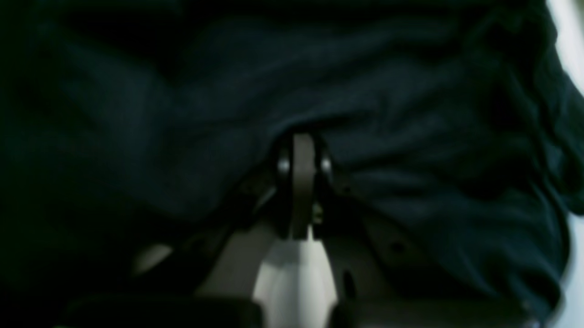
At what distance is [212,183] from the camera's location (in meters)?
0.12

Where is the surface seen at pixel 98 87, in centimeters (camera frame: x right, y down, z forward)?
(-8.6, -3.4, 10.6)

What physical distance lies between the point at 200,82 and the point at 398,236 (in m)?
0.11

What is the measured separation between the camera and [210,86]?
123 millimetres

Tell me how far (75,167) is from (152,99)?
43mm

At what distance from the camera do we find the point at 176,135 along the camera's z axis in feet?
0.39

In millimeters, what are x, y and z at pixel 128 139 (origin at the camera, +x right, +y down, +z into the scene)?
(-75, -12, 110)

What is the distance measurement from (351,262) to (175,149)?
9.3 centimetres

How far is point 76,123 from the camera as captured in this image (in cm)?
10.3

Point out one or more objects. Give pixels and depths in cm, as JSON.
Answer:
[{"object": "t-shirt", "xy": [388, 114], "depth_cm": 14.3}]

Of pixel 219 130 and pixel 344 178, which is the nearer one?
pixel 344 178

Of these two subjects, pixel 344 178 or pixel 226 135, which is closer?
pixel 344 178

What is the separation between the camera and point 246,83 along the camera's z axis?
0.416ft

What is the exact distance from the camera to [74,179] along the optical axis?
10.3 centimetres

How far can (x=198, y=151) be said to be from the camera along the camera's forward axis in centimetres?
11.8

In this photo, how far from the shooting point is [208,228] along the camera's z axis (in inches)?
2.66

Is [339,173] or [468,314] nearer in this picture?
[468,314]

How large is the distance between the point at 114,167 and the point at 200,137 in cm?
3.8
